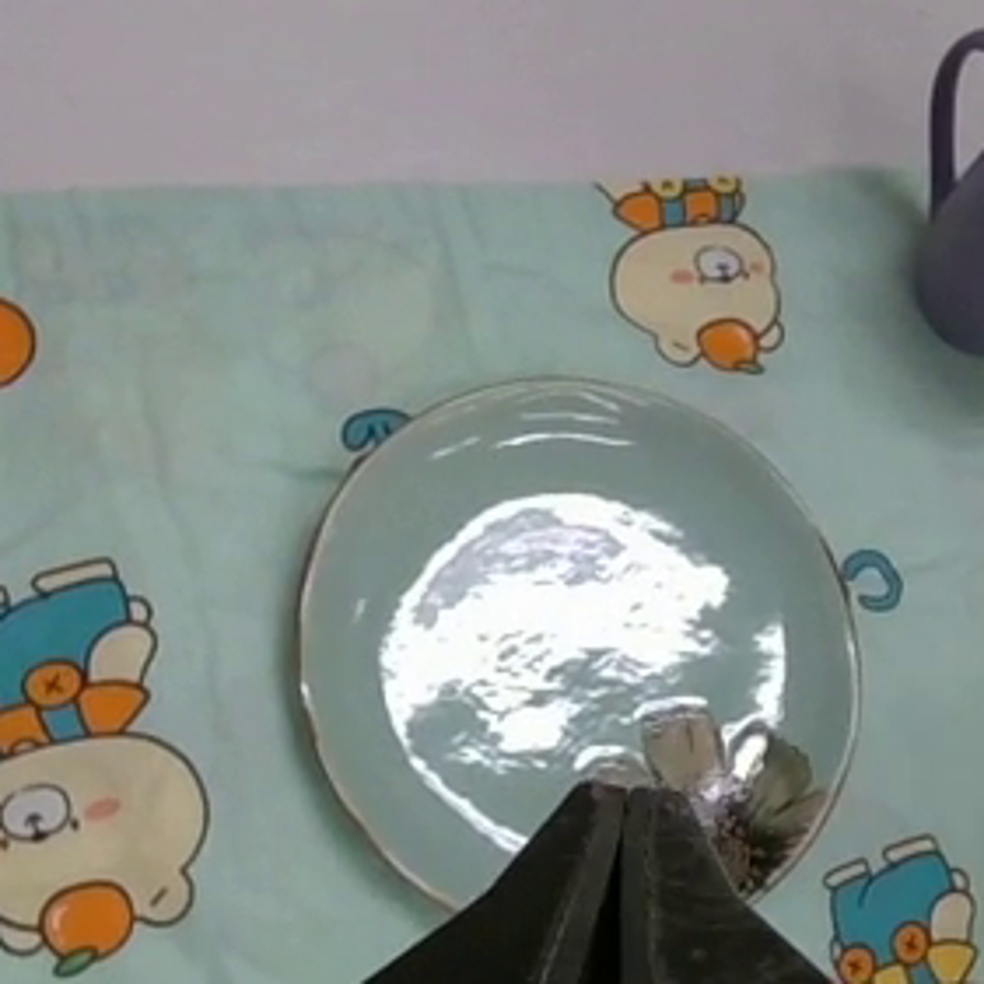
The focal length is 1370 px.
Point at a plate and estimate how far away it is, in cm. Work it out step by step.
Pixel: (569, 586)
Edges: (297, 652), (854, 625)
Size in pixels = sqrt((854 - 297)^2 + (652 - 625)^2) = 558 px
Physical size: about 19.9 cm
Distance = focal length * physical size / size in pixels = 1370 * 19.9 / 558 = 48.9 cm
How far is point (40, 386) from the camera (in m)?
0.434
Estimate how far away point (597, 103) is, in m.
0.539
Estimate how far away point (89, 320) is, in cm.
44.5
